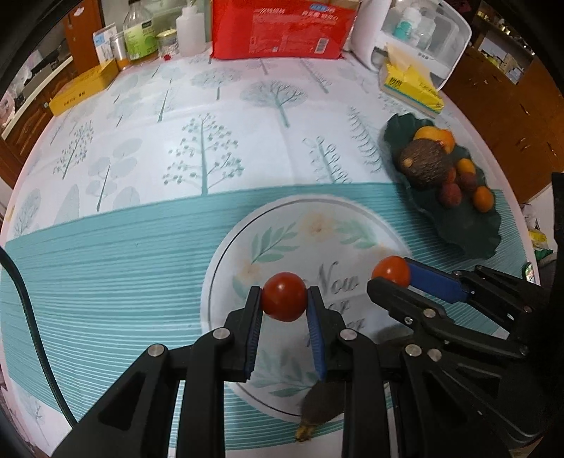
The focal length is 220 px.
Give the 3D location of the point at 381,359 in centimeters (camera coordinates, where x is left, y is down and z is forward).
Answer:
(-3.8, 4.6, 6.6)

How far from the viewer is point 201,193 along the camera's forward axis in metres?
0.19

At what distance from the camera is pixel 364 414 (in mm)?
41

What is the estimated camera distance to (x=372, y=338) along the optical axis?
157 millimetres

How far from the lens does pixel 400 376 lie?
6.0cm

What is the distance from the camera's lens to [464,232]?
206mm

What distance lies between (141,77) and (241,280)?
44.0 centimetres

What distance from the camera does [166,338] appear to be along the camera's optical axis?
138 millimetres

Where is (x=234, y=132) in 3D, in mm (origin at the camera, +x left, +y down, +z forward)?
(52, -119, 220)

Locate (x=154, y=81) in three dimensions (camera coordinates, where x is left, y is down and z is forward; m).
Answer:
(0.225, -0.282, 0.262)

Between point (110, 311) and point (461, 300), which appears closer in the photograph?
point (461, 300)

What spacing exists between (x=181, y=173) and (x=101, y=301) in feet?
0.48

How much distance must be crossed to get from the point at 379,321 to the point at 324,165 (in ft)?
0.53

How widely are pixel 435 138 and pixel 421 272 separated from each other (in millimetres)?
196

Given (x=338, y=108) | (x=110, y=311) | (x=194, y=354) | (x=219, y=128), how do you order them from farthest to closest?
(x=338, y=108), (x=219, y=128), (x=110, y=311), (x=194, y=354)

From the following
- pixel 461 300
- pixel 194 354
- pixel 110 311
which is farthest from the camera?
pixel 110 311

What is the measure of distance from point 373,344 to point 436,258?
184 millimetres

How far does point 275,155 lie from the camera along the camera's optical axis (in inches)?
8.38

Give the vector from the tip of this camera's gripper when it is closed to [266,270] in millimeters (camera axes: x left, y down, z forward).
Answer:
(11, -10, 38)

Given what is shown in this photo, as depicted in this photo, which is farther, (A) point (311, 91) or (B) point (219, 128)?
(A) point (311, 91)

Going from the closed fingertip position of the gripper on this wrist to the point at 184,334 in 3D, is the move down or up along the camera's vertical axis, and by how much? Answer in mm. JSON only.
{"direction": "down", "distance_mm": 38}

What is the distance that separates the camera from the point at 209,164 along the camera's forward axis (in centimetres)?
20.0

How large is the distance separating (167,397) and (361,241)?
0.18 m

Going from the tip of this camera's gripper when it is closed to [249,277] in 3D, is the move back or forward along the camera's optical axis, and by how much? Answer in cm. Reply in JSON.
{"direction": "forward", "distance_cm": 3.5}

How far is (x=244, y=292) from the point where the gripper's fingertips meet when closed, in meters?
0.04

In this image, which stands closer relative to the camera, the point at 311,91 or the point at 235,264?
the point at 235,264

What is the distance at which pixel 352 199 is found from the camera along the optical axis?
20.4 cm
